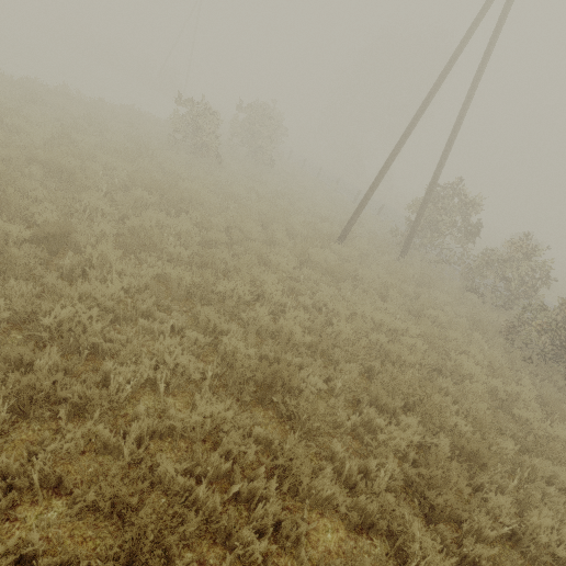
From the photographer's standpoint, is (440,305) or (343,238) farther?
(343,238)

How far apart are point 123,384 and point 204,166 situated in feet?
40.6

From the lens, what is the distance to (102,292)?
4876 mm

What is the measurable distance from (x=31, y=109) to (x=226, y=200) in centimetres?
693

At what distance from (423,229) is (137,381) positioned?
15.2 m

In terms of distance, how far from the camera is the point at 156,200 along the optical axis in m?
9.11

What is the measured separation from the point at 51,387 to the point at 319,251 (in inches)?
315

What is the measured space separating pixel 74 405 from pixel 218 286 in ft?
10.1

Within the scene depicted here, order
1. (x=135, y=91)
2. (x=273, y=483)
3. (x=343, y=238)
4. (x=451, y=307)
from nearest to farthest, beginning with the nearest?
(x=273, y=483), (x=451, y=307), (x=343, y=238), (x=135, y=91)

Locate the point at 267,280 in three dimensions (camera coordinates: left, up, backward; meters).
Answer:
(0.34, 0.04, -7.59)

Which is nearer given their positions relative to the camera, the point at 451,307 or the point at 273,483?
the point at 273,483

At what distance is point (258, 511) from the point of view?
128 inches

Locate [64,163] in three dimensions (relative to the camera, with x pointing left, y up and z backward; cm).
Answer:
(535, 288, -874)

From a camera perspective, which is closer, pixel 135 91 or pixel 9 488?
pixel 9 488

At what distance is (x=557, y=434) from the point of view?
646 centimetres

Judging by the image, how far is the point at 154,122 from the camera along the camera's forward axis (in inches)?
729

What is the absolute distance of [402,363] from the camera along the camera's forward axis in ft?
21.9

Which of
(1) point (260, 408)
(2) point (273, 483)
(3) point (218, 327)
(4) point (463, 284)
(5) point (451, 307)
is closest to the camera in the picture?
(2) point (273, 483)

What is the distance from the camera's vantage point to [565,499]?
4.93 meters

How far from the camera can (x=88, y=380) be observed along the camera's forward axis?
383 cm

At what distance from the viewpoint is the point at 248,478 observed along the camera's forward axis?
3678mm

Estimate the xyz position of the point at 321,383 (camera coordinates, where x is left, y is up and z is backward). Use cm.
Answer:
(-62, -162, -553)
